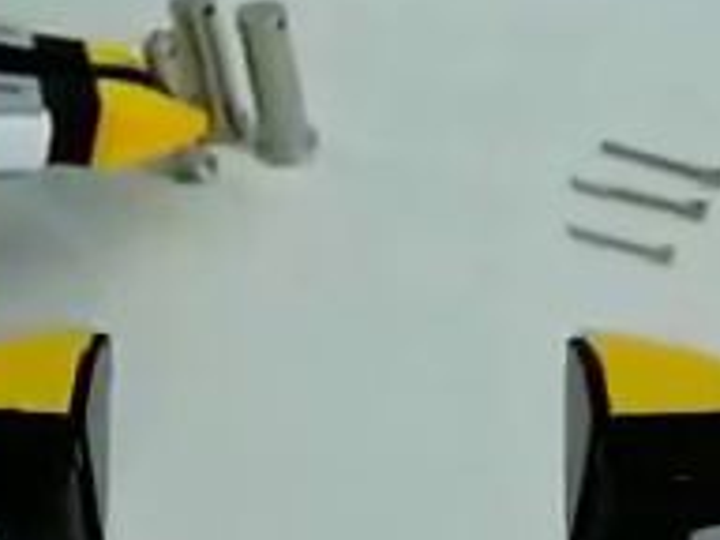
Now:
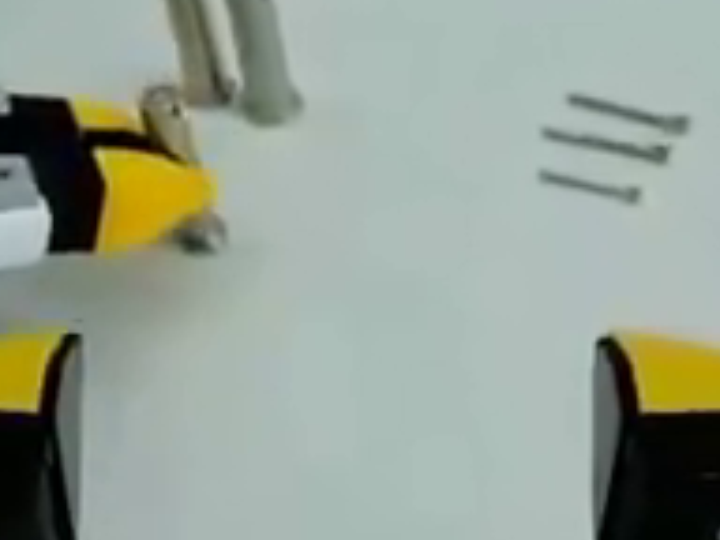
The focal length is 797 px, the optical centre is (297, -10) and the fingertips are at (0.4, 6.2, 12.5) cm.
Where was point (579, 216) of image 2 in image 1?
[609, 273]
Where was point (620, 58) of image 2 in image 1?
[652, 100]
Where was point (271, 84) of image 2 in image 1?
[286, 122]
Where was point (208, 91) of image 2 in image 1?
[219, 123]
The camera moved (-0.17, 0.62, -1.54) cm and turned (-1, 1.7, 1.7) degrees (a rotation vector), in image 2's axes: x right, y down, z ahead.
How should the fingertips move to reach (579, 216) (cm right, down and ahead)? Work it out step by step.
Match in image 1: (609, 273)
Lens distortion: too large to triangulate
Depth by eye ≈ 25.5 cm
Right of the camera ≈ 9.7 cm
Down from the camera ≈ 7.8 cm
From the fingertips = (right, down, depth) − fingertips = (9.7, 7.8, 25.5) − (0.4, 6.2, 12.5) = (9.3, 1.6, 13.0) cm
Between the fingers? no
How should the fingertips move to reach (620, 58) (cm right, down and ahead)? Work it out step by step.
Match in image 1: (652, 100)
Lens distortion: too large to triangulate
Depth by eye ≈ 33.4 cm
Right of the camera ≈ 14.4 cm
Down from the camera ≈ 3.0 cm
From the fingertips = (right, down, depth) − fingertips = (14.4, 3.0, 33.4) − (0.4, 6.2, 12.5) = (14.0, -3.2, 20.9) cm
Between the fingers? no
